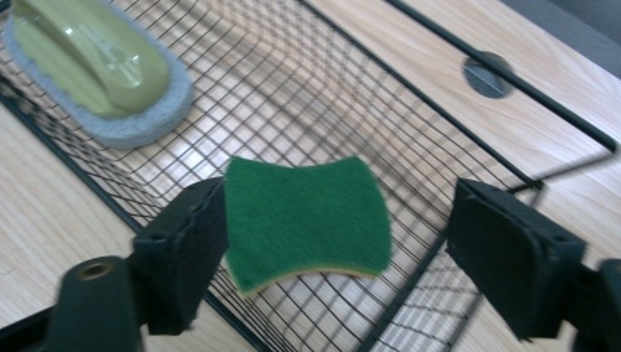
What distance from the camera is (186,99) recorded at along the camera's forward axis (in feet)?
0.726

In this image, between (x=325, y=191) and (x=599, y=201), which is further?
(x=599, y=201)

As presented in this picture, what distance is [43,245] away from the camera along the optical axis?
196 mm

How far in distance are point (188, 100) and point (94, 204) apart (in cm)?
9.2

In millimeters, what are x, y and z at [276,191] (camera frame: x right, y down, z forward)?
(-19, 8, 181)

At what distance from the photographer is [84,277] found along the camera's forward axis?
0.062m

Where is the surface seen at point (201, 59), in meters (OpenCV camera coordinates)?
(-0.085, -0.092, 0.249)

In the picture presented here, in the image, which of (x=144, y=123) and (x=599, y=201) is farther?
(x=599, y=201)

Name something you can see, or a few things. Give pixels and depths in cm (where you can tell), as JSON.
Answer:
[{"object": "yellow underside", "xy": [311, 270], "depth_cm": 16.9}, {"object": "round grommet", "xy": [488, 72]}, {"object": "black wire basket", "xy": [308, 81]}]

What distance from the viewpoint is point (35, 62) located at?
0.680ft

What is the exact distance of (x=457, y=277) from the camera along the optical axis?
0.215 m

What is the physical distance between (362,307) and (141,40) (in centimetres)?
22.9

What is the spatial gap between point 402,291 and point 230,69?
205 mm

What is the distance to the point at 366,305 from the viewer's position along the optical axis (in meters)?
0.203

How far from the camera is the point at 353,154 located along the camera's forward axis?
0.771ft

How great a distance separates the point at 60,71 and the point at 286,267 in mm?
191

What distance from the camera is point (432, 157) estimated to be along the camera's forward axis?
24.1 centimetres

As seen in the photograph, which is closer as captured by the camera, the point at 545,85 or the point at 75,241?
the point at 75,241
